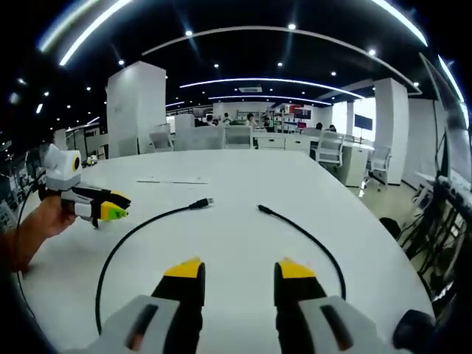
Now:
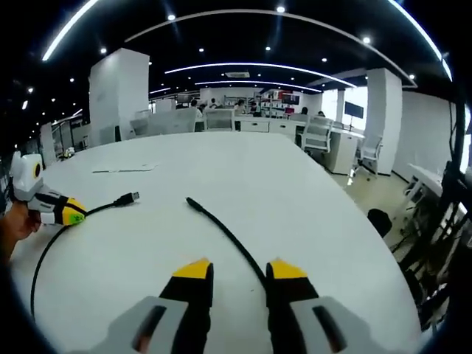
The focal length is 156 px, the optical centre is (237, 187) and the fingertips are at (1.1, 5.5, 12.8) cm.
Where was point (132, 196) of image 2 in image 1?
[207, 201]
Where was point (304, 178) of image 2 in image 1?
[321, 190]
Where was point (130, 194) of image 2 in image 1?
[205, 199]
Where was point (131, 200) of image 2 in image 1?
[206, 204]
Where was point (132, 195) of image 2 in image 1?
[207, 200]
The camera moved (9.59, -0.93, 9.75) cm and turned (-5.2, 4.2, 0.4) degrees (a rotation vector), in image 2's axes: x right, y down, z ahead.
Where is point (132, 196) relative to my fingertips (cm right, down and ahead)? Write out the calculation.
Same point in image 1: (207, 201)
Lens distortion: too large to triangulate
Depth by eye ≈ 21.9 cm
Right of the camera ≈ -17.8 cm
Down from the camera ≈ 1.6 cm
Offset = (right, down, depth) - fingertips = (-17.8, 1.6, 21.9) - (1.1, 5.5, 12.8) = (-18.9, -3.9, 9.1) cm
Between the fingers? no
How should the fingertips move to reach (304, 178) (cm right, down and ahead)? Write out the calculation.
Same point in image 1: (321, 190)
Lens distortion: too large to triangulate
Depth by eye ≈ 32.0 cm
Right of the camera ≈ 14.6 cm
Down from the camera ≈ -2.0 cm
Offset = (right, down, depth) - fingertips = (14.6, -2.0, 32.0) - (1.1, 5.5, 12.8) = (13.5, -7.5, 19.2) cm
Between the fingers? no
